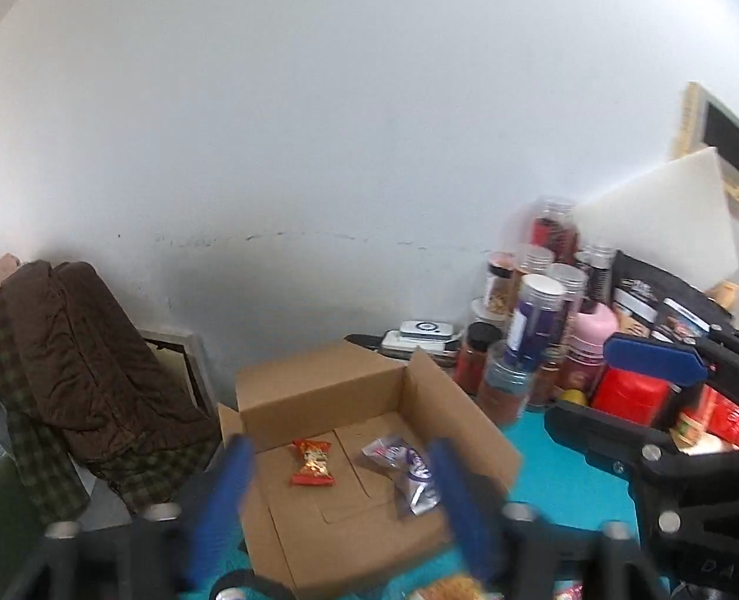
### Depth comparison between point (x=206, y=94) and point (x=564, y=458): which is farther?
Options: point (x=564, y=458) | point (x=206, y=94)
point (x=206, y=94)

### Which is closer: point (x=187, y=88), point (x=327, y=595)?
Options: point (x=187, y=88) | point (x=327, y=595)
point (x=327, y=595)

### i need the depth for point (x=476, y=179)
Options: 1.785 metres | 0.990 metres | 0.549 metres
0.549 metres

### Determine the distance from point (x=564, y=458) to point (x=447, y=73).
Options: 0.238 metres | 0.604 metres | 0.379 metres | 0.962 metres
0.604 metres

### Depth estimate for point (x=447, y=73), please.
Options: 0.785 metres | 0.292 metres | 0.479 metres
0.479 metres

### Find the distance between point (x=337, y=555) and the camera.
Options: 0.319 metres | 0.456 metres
0.319 metres

